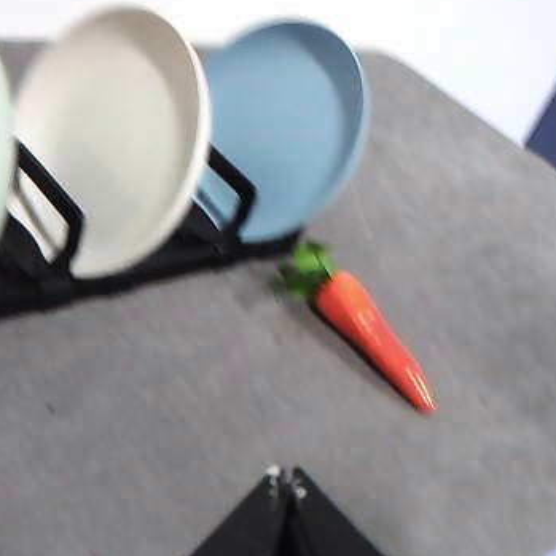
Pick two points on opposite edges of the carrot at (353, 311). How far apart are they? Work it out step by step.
Actual size ≈ 14.9 cm
Opposite edges: (294, 259), (424, 374)
Size in the image = √((424 − 294)² + (374 − 259)²) = 174 px
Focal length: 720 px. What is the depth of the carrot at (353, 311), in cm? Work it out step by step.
Depth = focal length × actual size / size in the image = 720 × 14.9 / 174 = 61.7 cm
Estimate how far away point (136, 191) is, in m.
0.523
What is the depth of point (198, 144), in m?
0.475
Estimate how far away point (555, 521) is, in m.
0.531
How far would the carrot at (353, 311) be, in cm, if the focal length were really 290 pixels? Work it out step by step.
Depth = focal length × actual size / size in the image = 290 × 14.9 / 174 = 24.8 cm
